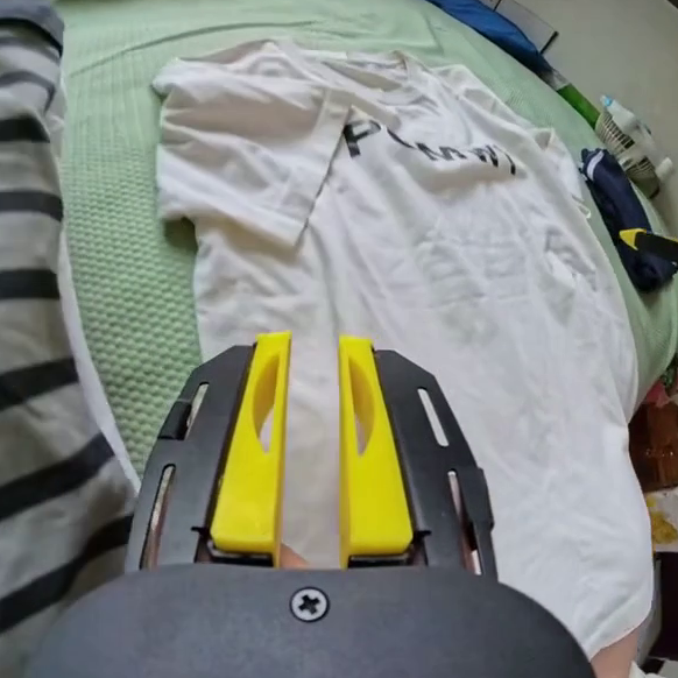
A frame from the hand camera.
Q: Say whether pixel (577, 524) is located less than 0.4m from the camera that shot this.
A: Yes.
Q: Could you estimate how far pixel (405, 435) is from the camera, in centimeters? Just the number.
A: 8.4
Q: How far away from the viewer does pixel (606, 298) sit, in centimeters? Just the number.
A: 32.8
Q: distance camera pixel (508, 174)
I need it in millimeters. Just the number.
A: 337
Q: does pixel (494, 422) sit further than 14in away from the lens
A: No.
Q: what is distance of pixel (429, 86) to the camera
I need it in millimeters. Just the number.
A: 378
